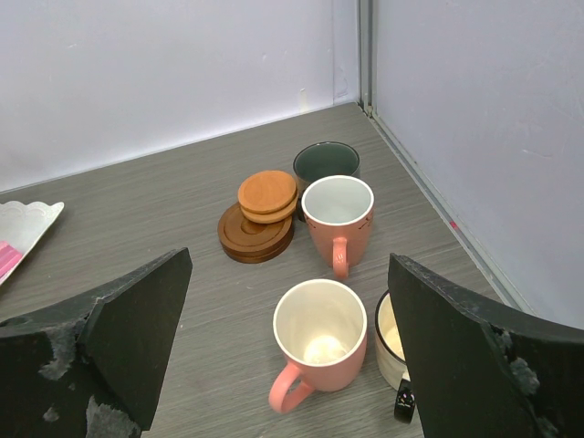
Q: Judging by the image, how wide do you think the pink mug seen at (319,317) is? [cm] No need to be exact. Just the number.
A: 7
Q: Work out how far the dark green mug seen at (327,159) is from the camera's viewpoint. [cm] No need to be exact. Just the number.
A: 51
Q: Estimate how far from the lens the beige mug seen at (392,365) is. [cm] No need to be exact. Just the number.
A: 32
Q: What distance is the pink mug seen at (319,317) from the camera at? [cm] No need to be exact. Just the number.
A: 36
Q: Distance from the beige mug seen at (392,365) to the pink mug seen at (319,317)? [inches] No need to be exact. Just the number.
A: 3
